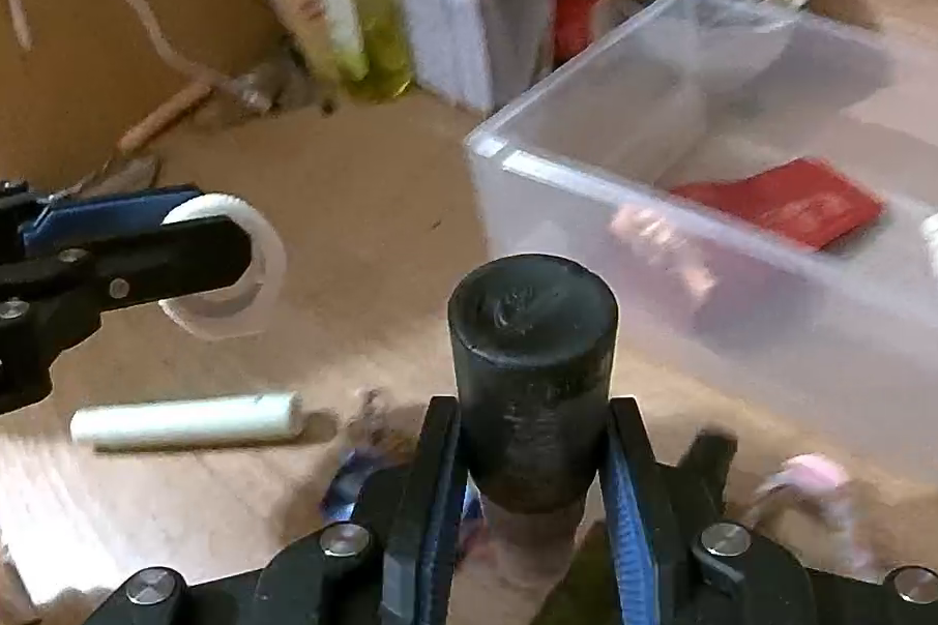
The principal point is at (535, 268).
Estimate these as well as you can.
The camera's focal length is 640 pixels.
Input: Give the dark-capped bottle's coordinates in the camera frame, in inches, with axes x right, y down, z forward.
Output: (0.0, 0.7, 3.6)
Input: Report x, y, z in inches for the pale green tube, relative to the camera, with axes x right, y down, z forward.
Output: (-5.1, 2.4, 8.4)
Input: in camera coordinates (x right, y down, z forward), what is the position of the red packet? use inches.
Output: (4.5, -1.1, 10.4)
